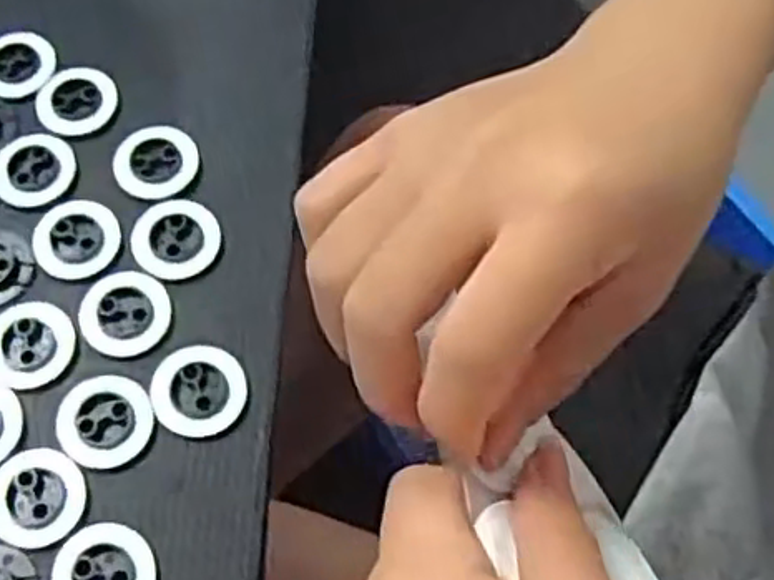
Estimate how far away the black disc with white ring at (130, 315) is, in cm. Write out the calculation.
Edges: (78, 315), (172, 315)
True size ~ 2.9 cm
Apparent size = 172 - 78 = 94 px
Focal length ~ 970 px
Distance from the camera = focal length * true size / apparent size = 970 * 2.9 / 94 = 29.9 cm
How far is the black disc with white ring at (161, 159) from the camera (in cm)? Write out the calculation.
Edges: (112, 163), (200, 163)
True size ~ 3.0 cm
Apparent size = 200 - 112 = 88 px
Distance from the camera = focal length * true size / apparent size = 970 * 3.0 / 88 = 33.1 cm
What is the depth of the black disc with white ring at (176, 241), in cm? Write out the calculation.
Edges: (130, 241), (222, 241)
True size ~ 2.9 cm
Apparent size = 222 - 130 = 92 px
Distance from the camera = focal length * true size / apparent size = 970 * 2.9 / 92 = 30.6 cm
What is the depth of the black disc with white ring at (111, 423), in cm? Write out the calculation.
Edges: (54, 424), (155, 424)
True size ~ 3.0 cm
Apparent size = 155 - 54 = 101 px
Distance from the camera = focal length * true size / apparent size = 970 * 3.0 / 101 = 28.8 cm
